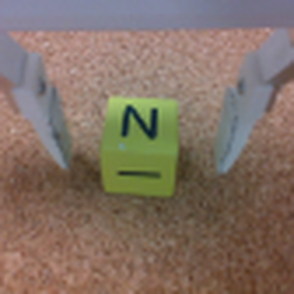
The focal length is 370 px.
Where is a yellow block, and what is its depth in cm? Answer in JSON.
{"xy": [138, 148], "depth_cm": 15.8}
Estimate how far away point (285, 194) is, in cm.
18.9
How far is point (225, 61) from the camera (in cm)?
25.8
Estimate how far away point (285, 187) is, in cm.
19.2
